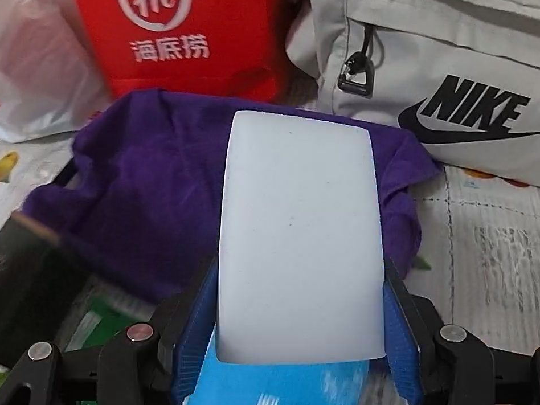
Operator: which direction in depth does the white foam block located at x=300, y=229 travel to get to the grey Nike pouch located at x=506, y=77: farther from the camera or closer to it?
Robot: farther
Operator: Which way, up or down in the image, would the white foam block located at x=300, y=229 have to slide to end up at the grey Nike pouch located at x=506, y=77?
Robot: up
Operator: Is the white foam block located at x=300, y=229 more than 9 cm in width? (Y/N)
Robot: N
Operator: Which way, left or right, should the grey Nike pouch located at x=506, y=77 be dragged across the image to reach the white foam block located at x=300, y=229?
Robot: left
